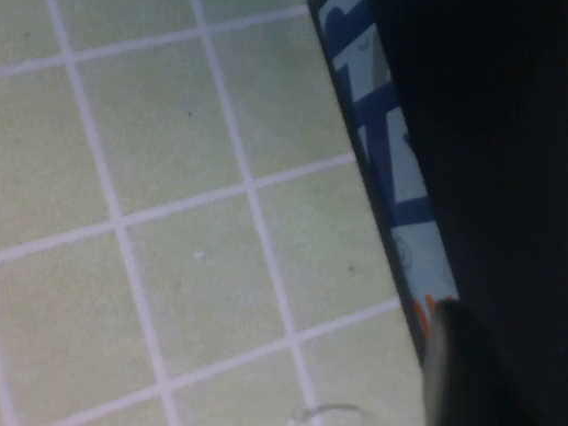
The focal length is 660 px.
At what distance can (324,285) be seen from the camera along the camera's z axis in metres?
0.20

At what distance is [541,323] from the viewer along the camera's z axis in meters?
0.18

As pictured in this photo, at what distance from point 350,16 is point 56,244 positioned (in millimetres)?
103

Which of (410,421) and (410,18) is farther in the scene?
(410,421)

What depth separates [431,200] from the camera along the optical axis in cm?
17.3

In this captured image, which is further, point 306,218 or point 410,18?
point 306,218

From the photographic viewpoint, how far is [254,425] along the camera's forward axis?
18.9 centimetres

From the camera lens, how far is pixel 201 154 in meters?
0.20

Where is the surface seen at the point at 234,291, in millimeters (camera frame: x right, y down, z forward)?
(-15, 23, 193)

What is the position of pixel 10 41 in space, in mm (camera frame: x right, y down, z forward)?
(-74, -47, 184)

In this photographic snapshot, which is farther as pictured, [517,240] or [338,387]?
[338,387]

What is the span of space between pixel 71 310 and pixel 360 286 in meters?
0.08

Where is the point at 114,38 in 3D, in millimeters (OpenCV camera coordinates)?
(-48, -49, 192)

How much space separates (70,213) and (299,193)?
0.217 ft

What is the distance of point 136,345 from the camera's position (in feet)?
0.60

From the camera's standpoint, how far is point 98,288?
0.597 ft

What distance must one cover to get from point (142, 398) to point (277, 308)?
0.149 feet

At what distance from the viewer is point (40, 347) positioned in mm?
176

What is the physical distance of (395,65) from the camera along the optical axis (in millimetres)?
172

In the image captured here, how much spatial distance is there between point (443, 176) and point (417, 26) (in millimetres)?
40

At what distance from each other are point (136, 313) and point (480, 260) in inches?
3.70
